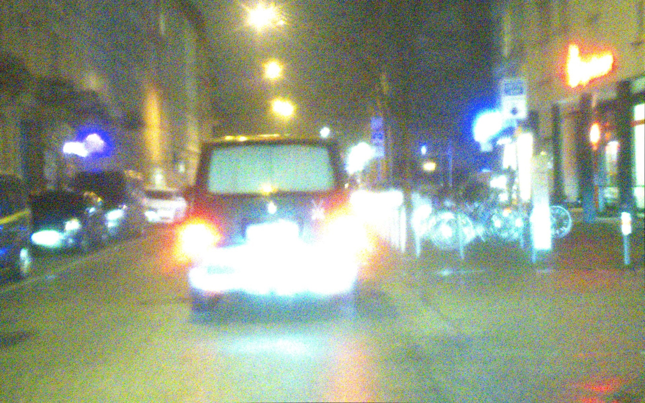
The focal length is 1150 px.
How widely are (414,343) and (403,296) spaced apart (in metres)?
3.92

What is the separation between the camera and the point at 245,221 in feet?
38.1

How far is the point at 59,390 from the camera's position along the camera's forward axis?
8.42 m

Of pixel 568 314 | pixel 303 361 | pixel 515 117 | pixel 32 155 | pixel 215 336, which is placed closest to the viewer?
pixel 303 361

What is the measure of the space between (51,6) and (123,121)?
12841 millimetres

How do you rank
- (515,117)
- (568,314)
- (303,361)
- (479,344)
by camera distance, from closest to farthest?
(303,361) < (479,344) < (568,314) < (515,117)

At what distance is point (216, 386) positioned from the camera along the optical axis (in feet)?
27.8

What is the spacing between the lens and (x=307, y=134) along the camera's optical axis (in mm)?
11750

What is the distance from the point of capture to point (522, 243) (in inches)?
925

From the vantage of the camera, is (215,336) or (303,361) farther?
(215,336)

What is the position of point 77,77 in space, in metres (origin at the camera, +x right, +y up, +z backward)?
(-8.71, 4.28, -41.33)

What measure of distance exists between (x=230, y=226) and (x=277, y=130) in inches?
42.3

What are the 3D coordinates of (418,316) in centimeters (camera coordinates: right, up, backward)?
(102, -123, -1201)

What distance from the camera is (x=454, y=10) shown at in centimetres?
6786

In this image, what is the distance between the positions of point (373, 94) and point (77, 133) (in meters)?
11.2

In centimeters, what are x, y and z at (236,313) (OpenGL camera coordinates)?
(-84, -116, -1161)

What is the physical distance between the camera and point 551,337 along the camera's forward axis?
10.6m

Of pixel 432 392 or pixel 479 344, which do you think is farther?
pixel 479 344

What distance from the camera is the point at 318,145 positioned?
38.7 feet

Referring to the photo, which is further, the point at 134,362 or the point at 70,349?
the point at 70,349

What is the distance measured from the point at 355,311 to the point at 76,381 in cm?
398

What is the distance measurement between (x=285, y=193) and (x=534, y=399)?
446 centimetres

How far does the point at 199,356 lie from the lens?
972 cm
